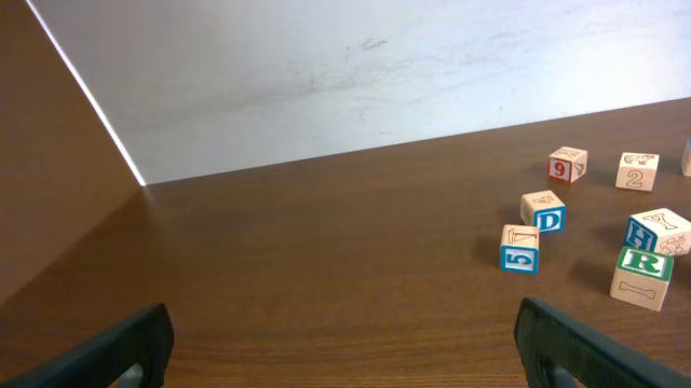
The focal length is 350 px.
[request] If you stood behind the camera looking the way it points, which hand would be on the side of the green block @ column 651, row 264: right or left?
[reply] Right
[request] Which half of the photo would a careless crop have to discard to lose the green block @ column 651, row 264, left or right?
[reply] Right
[request] To place a caption next to the tan block @ column 637, row 172 inside the gap between the tan block @ column 637, row 172 and the gripper, should it sit to the left or right of the tan block @ column 637, row 172?
[reply] Left
